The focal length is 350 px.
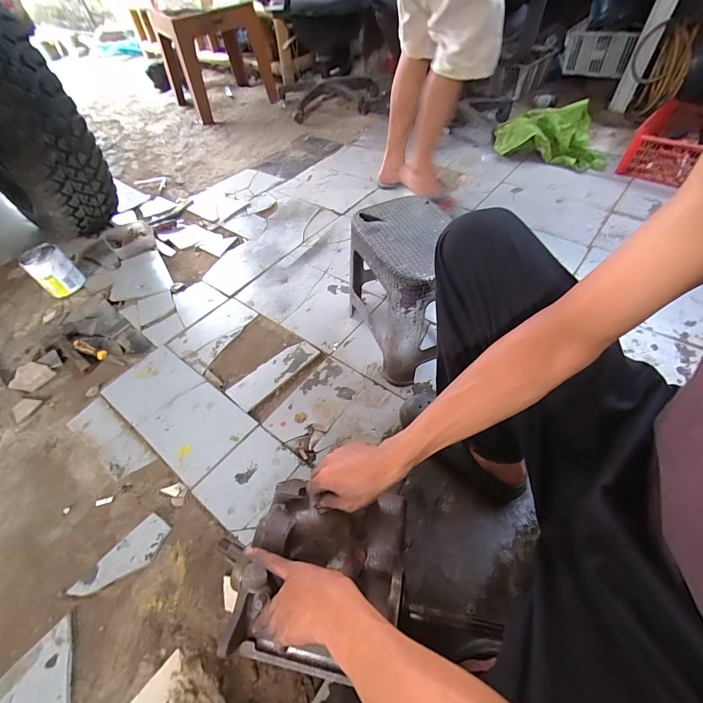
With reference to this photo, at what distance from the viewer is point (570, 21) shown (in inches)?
74.41

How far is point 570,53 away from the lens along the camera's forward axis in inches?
72.30

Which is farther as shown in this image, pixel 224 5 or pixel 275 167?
pixel 224 5

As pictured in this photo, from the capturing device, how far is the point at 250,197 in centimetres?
146.2

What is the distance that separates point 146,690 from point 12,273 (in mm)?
1331

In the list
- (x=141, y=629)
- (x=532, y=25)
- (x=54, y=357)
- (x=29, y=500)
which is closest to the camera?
(x=141, y=629)

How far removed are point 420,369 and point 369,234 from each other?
1.118 feet

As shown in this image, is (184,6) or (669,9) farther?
(184,6)

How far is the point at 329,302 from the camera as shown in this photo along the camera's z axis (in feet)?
3.49

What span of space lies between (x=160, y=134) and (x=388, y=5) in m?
1.40

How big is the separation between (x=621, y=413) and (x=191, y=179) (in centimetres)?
180.5

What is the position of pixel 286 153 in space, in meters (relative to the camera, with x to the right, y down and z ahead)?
(-0.316, -0.953, 1.723)

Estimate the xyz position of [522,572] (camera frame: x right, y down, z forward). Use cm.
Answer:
(29.7, 38.4, 61.6)

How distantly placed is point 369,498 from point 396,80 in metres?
1.30

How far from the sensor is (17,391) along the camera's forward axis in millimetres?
908

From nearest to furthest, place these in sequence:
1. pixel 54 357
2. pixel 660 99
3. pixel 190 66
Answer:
pixel 54 357, pixel 660 99, pixel 190 66

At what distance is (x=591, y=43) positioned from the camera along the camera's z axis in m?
1.74

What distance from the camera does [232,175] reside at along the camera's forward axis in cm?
162.2

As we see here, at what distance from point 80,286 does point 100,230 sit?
27.8cm

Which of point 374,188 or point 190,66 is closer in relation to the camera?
point 374,188

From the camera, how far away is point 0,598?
634mm

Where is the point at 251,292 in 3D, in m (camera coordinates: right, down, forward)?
(-0.309, -0.181, 1.097)

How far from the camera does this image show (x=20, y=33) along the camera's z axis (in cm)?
89.1
